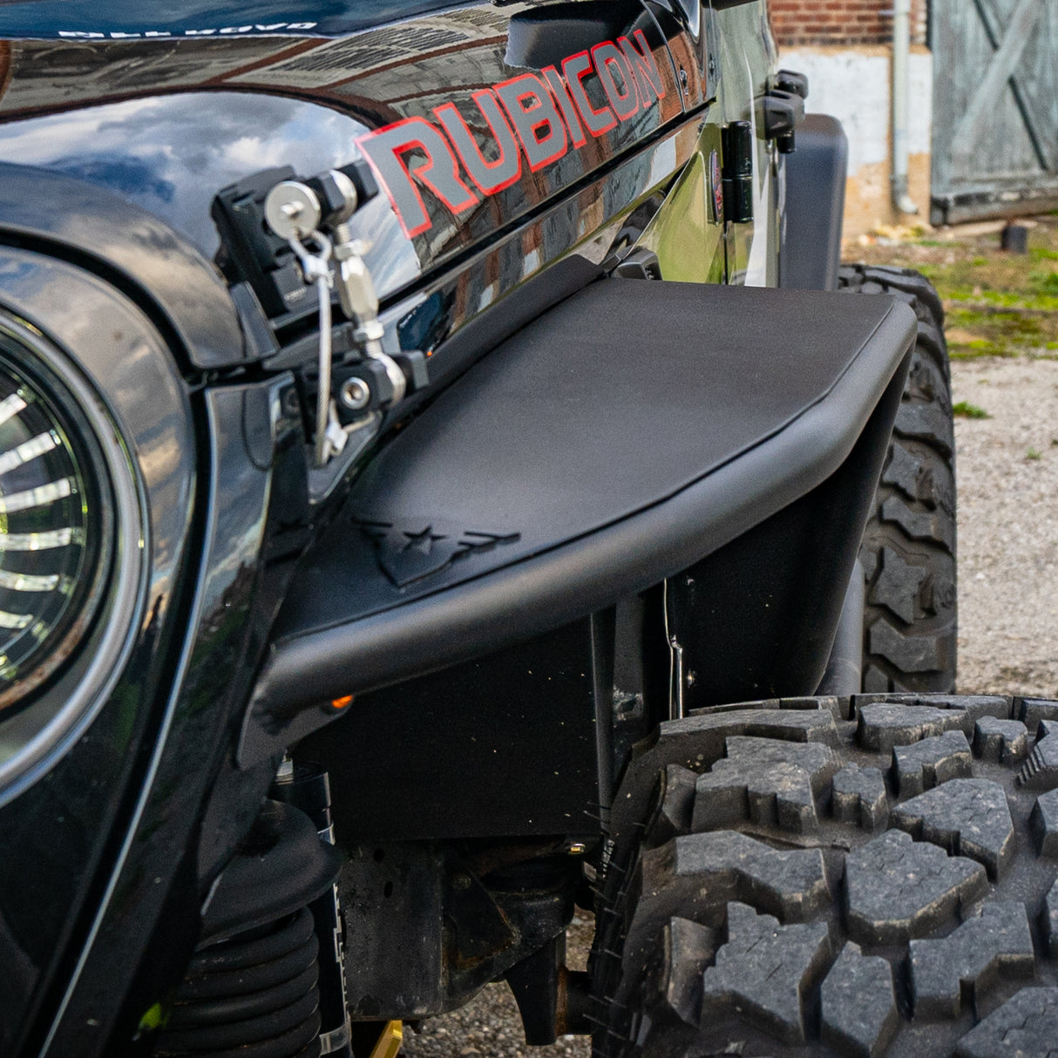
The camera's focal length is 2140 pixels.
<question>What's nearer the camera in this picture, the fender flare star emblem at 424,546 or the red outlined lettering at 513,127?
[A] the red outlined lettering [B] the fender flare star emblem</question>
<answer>B</answer>
